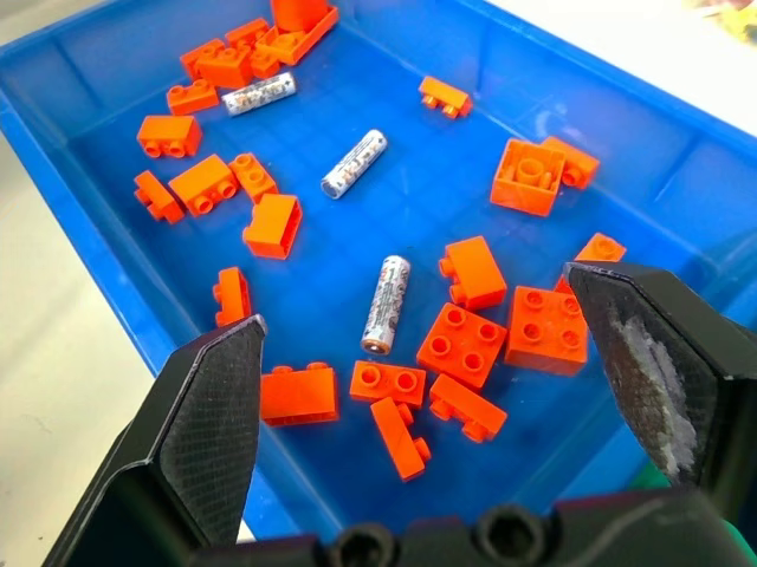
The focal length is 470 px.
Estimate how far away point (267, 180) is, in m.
0.248
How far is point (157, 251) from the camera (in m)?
0.234
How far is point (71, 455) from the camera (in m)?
0.190
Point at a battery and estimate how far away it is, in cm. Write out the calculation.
Location: (386, 304)
Edges: (372, 300), (400, 308)
Apparent size = √((400 − 372)² + (308 − 300)²) = 29 px
Physical size ≈ 1.3 cm
Distance = focal length × physical size / apparent size = 470 × 1.3 / 29 = 21.1 cm
